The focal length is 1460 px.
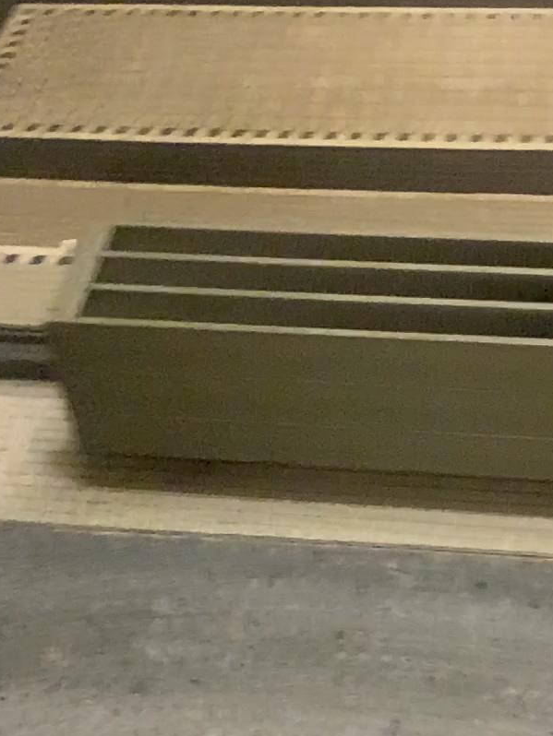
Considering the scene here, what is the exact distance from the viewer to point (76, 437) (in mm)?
1834

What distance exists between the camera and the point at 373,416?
1.70m

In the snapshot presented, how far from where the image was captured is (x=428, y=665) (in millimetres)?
1625

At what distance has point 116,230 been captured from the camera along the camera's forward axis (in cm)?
184

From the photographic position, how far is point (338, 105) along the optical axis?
2621mm

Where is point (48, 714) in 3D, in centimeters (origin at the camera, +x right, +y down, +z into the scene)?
(-26, 39, 162)

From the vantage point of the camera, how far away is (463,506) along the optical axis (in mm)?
1819

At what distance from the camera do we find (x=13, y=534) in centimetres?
185

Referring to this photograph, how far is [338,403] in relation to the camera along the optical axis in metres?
1.70

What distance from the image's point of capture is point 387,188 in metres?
2.33
